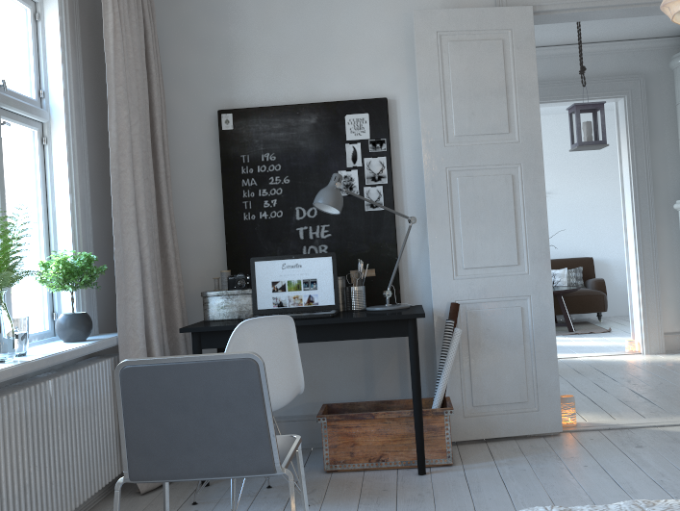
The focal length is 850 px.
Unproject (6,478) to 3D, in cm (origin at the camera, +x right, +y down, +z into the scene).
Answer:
(-112, 75, 292)

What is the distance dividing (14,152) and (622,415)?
3.63 m

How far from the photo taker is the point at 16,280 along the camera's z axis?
10.2 feet

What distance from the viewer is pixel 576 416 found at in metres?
5.10

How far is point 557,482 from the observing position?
3718mm

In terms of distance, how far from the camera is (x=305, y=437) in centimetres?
477

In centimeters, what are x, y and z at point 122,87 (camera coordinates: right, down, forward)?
(-103, -80, 405)

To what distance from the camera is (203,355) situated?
7.84ft

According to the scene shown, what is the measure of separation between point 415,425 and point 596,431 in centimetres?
124

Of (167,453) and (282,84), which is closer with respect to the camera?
(167,453)

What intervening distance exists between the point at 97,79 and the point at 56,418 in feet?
6.21

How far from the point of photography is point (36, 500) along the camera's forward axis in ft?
10.3

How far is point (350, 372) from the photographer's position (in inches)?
188

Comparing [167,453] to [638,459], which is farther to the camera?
[638,459]

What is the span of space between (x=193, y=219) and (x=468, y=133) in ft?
5.28

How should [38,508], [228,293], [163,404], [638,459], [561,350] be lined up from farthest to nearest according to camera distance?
[561,350]
[228,293]
[638,459]
[38,508]
[163,404]

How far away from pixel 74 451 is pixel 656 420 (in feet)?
10.3

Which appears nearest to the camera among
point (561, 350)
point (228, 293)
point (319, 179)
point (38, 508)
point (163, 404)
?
point (163, 404)

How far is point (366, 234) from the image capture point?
15.4 ft

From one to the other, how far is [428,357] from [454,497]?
1208 millimetres

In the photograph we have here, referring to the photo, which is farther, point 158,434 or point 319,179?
point 319,179

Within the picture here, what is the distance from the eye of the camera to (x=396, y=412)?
4.13 metres

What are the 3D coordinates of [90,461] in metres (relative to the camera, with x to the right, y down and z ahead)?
(-1.05, 0.87, 3.65)
